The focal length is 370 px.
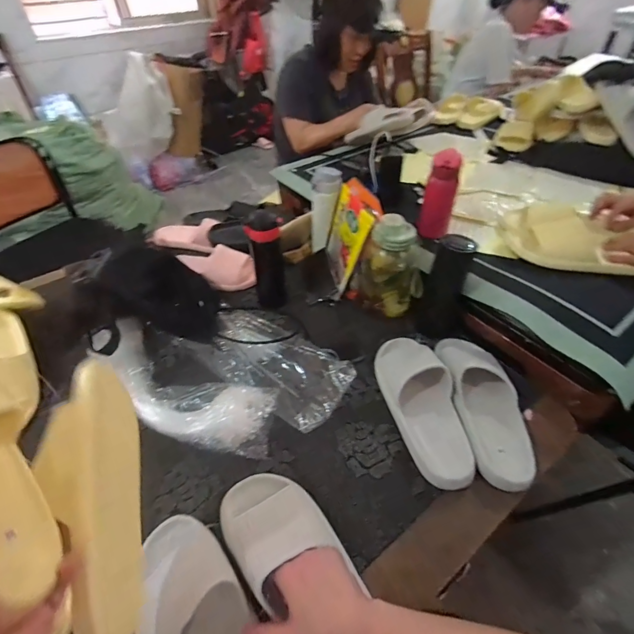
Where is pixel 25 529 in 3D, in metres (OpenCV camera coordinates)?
(-0.233, 0.168, 0.301)

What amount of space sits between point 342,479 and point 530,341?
1.267 feet

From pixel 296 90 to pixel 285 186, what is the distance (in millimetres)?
443

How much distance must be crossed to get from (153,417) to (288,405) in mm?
215

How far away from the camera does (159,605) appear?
408 millimetres

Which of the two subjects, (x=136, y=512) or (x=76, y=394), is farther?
(x=136, y=512)

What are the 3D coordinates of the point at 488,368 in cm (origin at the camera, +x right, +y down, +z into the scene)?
(27.7, 8.1, 61.4)

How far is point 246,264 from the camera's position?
85.3 centimetres

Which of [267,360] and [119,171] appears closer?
[267,360]

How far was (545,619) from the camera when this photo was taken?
975mm

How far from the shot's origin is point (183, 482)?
0.55m

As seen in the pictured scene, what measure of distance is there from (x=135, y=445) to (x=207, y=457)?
170 mm

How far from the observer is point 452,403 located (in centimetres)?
61.0

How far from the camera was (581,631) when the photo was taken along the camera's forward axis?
0.96 metres

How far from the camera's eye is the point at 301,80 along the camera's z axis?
122.2cm

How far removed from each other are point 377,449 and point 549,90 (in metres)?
1.21

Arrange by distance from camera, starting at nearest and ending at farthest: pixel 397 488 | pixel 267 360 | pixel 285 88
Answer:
pixel 397 488
pixel 267 360
pixel 285 88

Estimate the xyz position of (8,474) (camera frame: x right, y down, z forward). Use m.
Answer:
(-0.251, 0.126, 0.302)

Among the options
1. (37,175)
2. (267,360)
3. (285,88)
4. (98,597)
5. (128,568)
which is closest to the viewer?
(98,597)

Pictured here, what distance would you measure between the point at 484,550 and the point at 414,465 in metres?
0.66

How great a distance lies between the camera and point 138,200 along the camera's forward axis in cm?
201.6

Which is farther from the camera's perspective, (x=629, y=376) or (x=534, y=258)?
(x=534, y=258)

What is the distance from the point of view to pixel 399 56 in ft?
6.19
